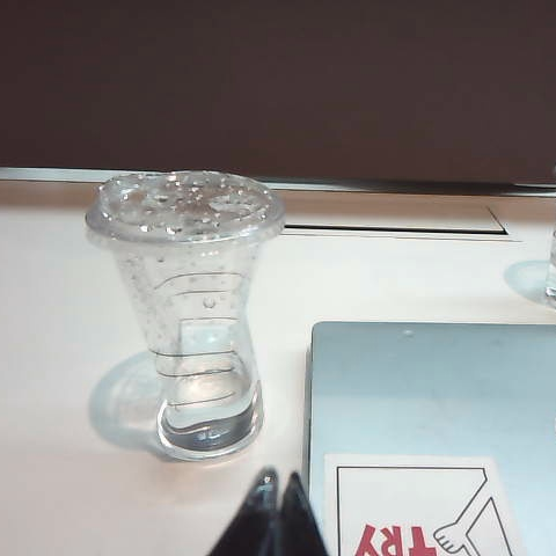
Q: In image terms, is the cup seen at x=185, y=232 left of the end effector?
Options: Yes | No
A: Yes
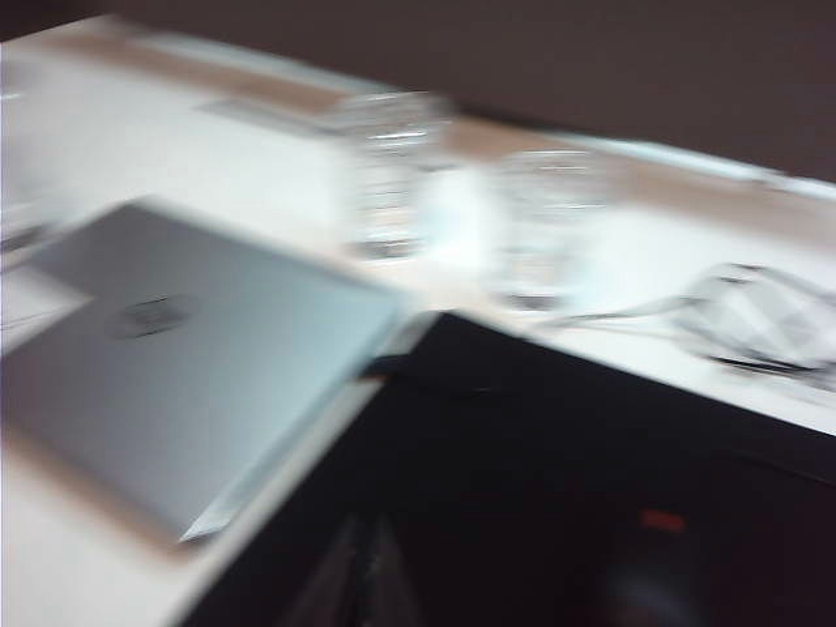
Q: In image terms, is the silver-grey laptop seen at x=210, y=345 left of the end effector?
Options: No | Yes
A: Yes
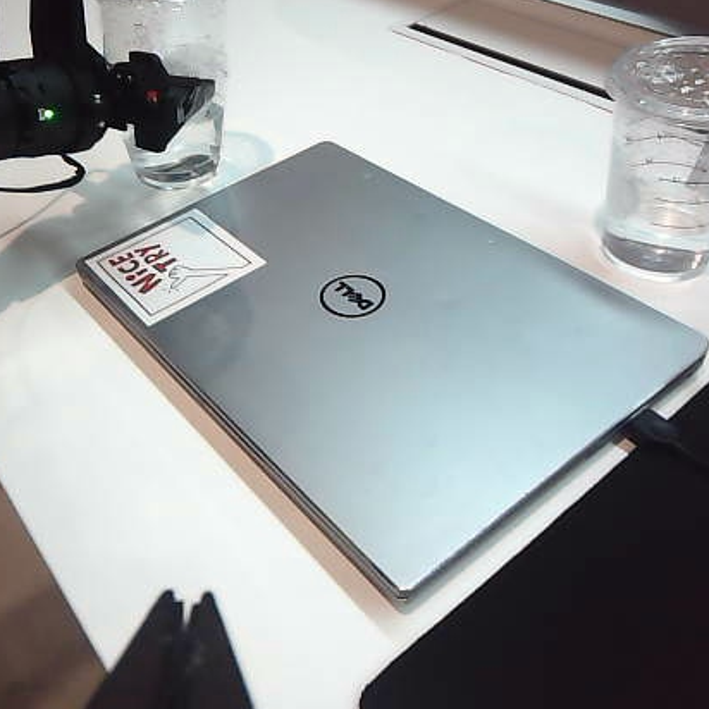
Q: In image terms, is the silver-grey laptop seen at x=410, y=365 left of the end effector?
Options: No | Yes
A: No
